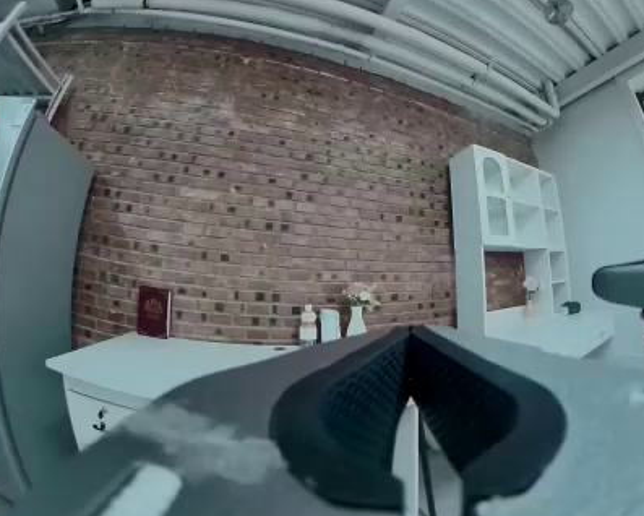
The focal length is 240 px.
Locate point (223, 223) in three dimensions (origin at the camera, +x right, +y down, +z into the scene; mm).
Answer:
(-500, -160, 1259)

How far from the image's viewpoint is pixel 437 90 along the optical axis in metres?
1.449

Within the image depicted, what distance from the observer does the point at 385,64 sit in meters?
1.278

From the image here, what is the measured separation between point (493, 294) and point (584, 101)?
194.2cm

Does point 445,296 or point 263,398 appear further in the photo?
point 445,296

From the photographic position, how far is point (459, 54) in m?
1.039

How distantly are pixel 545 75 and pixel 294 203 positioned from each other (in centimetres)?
247.9

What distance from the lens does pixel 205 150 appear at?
125.7 centimetres

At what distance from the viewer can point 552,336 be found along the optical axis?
958mm

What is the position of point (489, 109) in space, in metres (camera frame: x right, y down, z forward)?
(1.353, -1.233, 1.461)

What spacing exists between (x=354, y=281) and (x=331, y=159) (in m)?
0.702

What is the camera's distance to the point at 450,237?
4.719ft

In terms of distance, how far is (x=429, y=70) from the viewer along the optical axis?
1.246m

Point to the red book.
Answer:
(154, 312)

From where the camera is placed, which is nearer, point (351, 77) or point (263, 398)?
point (263, 398)

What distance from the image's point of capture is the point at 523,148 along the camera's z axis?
1.628 metres

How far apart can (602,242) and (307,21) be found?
102.63 inches

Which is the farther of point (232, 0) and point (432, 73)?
point (432, 73)
